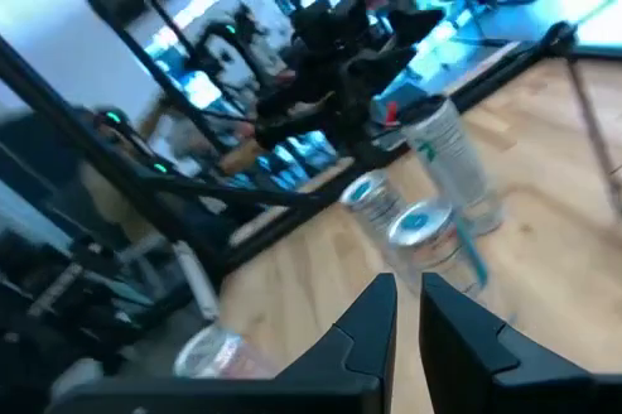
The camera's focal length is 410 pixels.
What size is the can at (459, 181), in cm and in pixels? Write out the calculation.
True size ≈ 16.1 cm
Edge pixels: (419, 99), (485, 233)
Size in pixels = √((485 − 419)² + (233 − 99)²) = 149 px
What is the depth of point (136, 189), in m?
0.742
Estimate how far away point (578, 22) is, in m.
0.707
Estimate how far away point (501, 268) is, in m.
0.389
